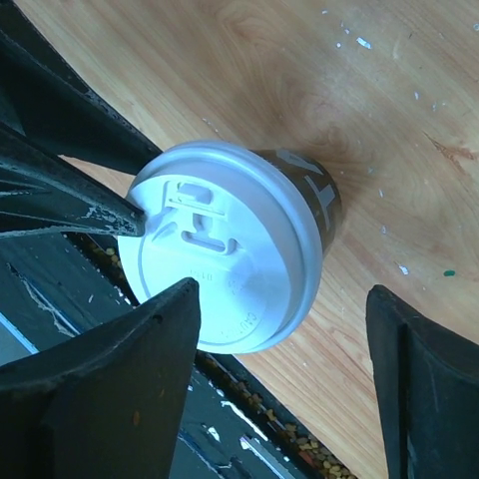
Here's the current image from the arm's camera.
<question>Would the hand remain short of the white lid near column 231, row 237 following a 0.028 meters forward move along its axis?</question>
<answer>No</answer>
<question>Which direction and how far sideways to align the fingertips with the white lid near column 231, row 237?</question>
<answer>Left: 0.019 meters</answer>
